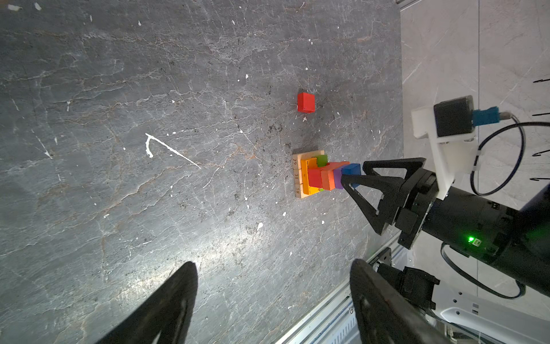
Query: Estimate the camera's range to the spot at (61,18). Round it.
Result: approximately 17 centimeters
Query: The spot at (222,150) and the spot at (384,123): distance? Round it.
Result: approximately 51 centimeters
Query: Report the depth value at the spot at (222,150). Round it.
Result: approximately 27 centimeters
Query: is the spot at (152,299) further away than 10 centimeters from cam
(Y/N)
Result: N
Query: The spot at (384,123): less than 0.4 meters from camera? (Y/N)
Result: N
